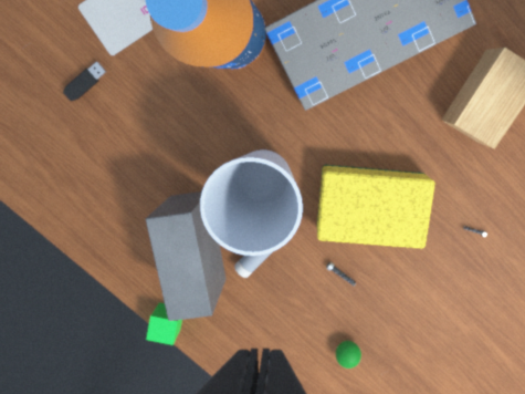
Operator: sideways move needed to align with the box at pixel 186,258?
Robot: To be in line with the box at pixel 186,258, the fingertips should slide 3.9 in to the left.
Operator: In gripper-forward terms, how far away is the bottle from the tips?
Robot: The approach-axis offset between the TCP and the bottle is 7.7 in.
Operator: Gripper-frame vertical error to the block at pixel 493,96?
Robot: In the end effector frame, the vertical misalignment between the approach axis and the block at pixel 493,96 is 1.5 in up.
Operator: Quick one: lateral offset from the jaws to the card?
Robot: Lining my fingers up with the card takes a sideways move of 6.5 in to the left.
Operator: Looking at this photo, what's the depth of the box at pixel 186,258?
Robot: The estimated depth of the box at pixel 186,258 from the camera is 15.7 in.
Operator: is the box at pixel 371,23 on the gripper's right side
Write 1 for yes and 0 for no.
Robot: 1
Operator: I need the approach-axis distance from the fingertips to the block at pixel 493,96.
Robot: Along the tool axis, the block at pixel 493,96 sits beyond the tool tip by 12.7 in.
